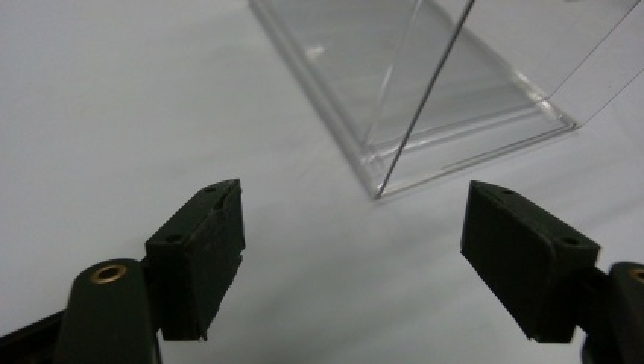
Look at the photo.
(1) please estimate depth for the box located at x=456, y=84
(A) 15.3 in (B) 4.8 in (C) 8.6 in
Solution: C
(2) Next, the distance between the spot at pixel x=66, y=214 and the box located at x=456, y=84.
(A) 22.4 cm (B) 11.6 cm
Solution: A
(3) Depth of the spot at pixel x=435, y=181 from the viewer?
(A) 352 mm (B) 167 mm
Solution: B
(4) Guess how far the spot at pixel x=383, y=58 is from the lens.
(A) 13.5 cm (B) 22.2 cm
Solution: B
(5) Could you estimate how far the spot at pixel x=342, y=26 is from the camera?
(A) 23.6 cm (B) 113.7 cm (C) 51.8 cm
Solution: A
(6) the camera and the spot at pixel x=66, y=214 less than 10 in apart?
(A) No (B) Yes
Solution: B
